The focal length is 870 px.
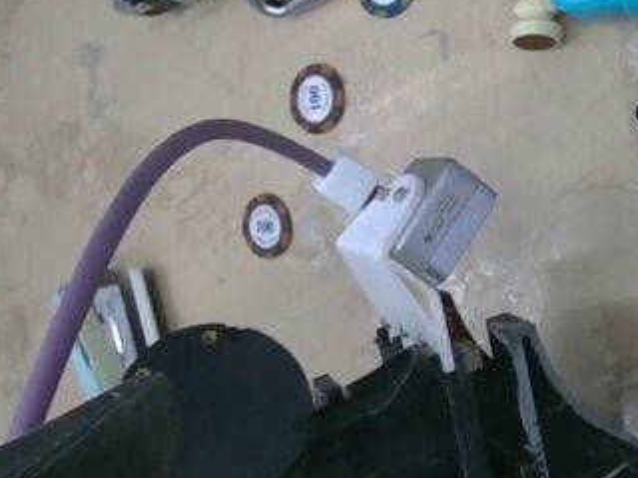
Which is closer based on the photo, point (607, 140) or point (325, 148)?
point (607, 140)

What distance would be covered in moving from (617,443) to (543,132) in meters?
0.159

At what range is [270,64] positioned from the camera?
53.3cm

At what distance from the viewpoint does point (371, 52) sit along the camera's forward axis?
482 mm

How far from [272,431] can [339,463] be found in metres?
0.066

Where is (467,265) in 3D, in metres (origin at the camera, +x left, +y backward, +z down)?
(-0.079, -0.450, 0.014)

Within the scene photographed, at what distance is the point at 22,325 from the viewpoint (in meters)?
0.739

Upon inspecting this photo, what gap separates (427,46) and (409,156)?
0.191ft

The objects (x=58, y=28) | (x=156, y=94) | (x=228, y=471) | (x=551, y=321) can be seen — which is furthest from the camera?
(x=58, y=28)

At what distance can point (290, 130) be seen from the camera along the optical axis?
20.69 inches

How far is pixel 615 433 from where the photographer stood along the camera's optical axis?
328 millimetres

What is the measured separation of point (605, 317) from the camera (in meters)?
0.400

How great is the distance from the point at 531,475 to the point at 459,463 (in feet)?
0.088

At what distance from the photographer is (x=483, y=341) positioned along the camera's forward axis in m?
0.446

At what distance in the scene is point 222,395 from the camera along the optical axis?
0.253 m

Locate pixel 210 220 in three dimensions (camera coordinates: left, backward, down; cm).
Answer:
(6.9, -57.9, -1.2)

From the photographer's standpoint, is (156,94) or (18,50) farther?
(18,50)

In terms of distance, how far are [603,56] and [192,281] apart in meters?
0.317

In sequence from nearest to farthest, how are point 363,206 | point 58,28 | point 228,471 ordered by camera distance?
point 228,471
point 363,206
point 58,28

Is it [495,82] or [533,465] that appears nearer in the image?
[533,465]

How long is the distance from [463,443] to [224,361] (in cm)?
10.3

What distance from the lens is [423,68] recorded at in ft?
1.507

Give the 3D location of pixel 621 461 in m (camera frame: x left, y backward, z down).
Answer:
(-0.122, -0.332, 0.089)
